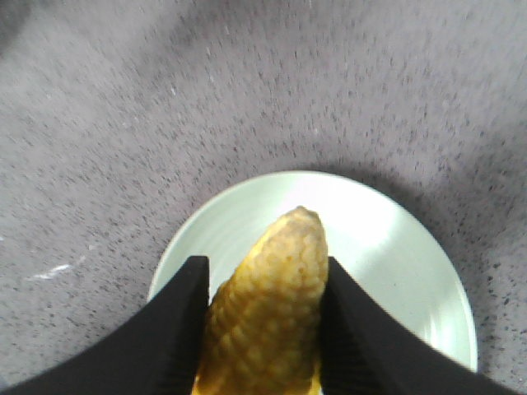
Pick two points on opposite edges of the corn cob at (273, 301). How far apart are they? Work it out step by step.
Physical size ≈ 2.8 cm
Edge pixels: (214, 298), (319, 305)
Size in the image = sqrt((319 - 214)^2 + (305 - 298)^2) = 105 px
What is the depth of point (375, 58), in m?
0.295
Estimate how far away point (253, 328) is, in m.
0.098
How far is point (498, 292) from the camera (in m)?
0.249
